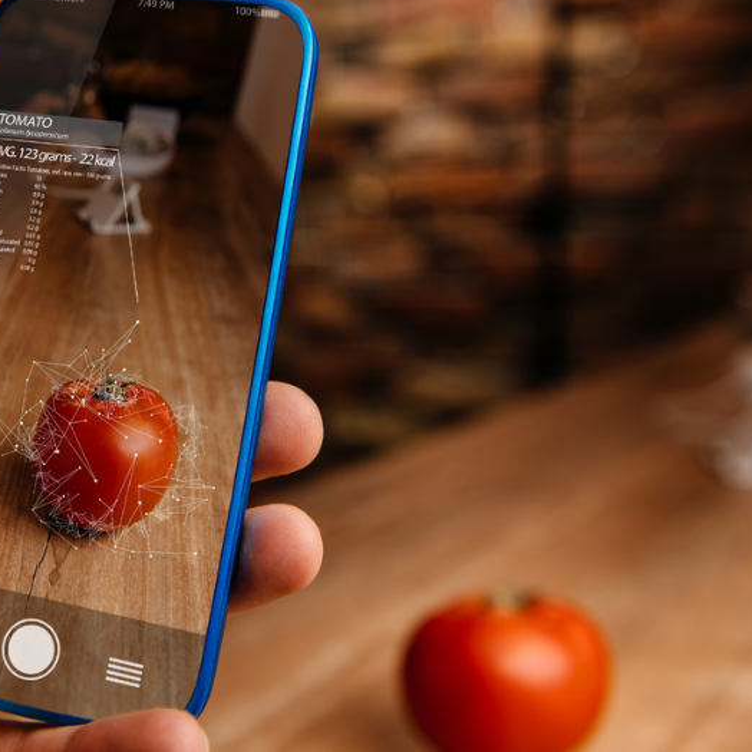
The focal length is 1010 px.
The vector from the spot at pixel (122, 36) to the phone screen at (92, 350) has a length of 6.5 cm.
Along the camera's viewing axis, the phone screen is 20.3 cm out.
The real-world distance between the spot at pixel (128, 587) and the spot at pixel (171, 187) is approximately 7.9 cm.
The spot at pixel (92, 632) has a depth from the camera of 18.9 cm.
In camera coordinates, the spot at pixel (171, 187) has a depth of 20.2 cm.
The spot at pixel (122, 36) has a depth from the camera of 20.7 cm.
